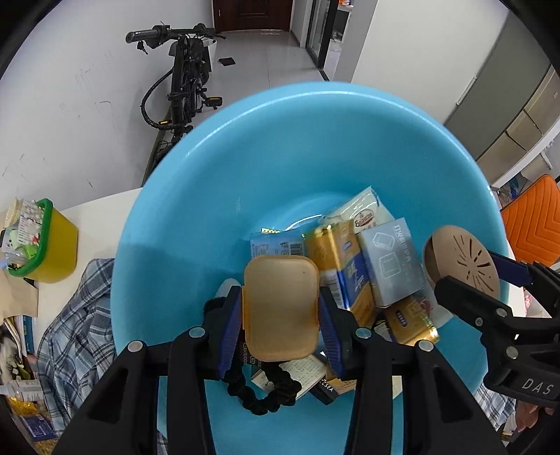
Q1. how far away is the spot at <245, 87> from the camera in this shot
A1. 59 inches

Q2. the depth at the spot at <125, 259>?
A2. 3 inches

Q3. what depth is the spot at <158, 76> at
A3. 39 inches

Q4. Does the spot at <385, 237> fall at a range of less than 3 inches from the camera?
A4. No

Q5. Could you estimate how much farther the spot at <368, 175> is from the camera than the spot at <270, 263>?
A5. 2 inches

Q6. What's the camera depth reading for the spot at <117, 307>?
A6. 3 inches

